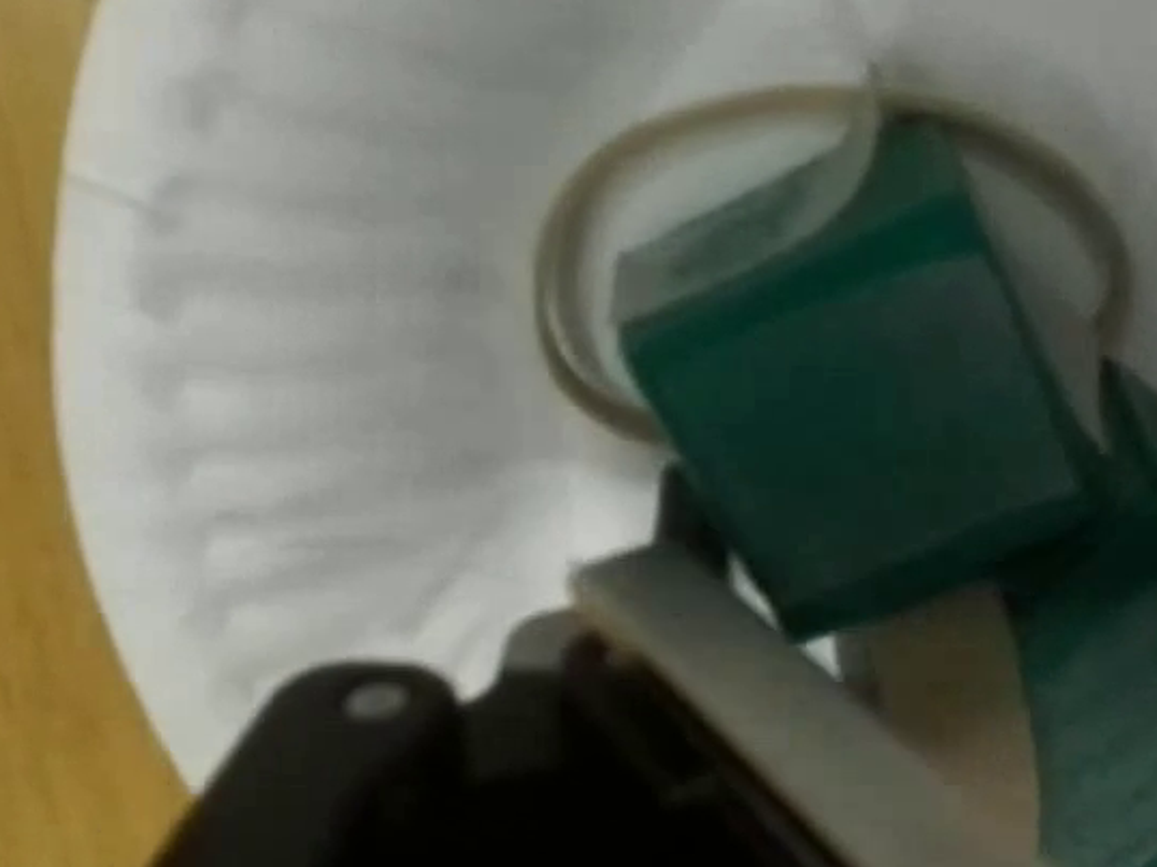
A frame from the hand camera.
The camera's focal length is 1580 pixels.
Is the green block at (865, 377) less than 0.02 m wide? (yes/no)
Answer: no
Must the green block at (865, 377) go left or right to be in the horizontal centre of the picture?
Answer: left
